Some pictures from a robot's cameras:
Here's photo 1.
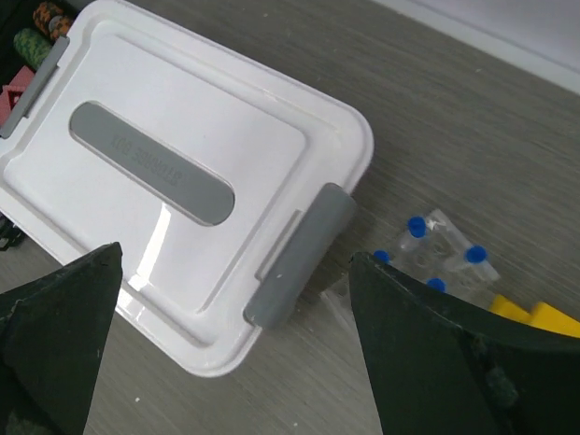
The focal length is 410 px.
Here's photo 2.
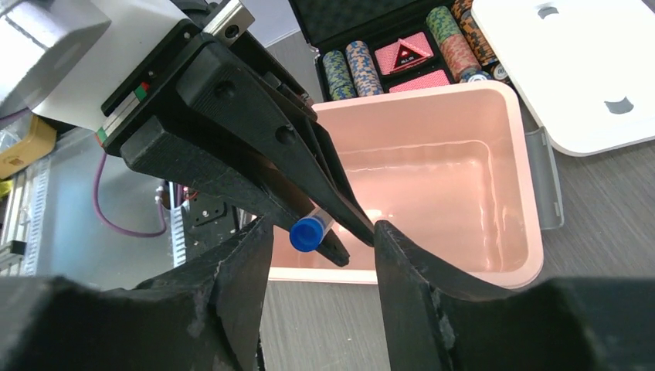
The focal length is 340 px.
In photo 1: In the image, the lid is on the left.
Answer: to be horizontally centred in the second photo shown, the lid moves left.
